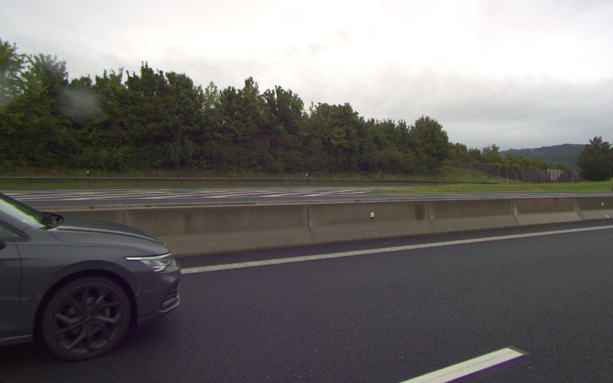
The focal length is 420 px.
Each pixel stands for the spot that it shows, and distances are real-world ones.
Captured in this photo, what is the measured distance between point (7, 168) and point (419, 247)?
35903mm

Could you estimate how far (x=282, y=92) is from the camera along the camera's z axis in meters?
55.1

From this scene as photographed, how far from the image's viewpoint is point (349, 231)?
8.94m

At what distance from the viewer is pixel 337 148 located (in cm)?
5877

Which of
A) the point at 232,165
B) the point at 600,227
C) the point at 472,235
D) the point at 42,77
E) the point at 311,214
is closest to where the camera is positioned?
the point at 311,214

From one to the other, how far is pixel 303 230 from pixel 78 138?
36.6m

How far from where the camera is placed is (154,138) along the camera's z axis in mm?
42461

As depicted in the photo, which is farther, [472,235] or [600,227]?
[600,227]

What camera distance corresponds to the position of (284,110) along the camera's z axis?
5385cm

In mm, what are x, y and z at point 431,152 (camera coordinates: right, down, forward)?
(22538, -6921, 77303)

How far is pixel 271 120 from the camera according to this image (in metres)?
55.5

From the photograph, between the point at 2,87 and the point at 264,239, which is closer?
the point at 264,239

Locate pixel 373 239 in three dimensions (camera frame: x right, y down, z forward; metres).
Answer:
(1.42, 0.96, 9.05)

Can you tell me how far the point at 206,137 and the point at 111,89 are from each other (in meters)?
11.0

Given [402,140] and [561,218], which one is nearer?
[561,218]

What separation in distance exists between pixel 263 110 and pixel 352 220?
1751 inches

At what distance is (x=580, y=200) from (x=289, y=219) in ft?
37.7

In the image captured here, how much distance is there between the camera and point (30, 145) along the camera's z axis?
1347 inches

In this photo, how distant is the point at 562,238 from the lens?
987 centimetres

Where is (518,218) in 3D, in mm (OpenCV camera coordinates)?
(6018, 729, 12342)

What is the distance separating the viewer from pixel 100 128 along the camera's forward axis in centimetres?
3771

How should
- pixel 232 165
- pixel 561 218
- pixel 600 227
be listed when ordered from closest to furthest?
pixel 600 227, pixel 561 218, pixel 232 165

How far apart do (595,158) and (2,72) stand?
282ft
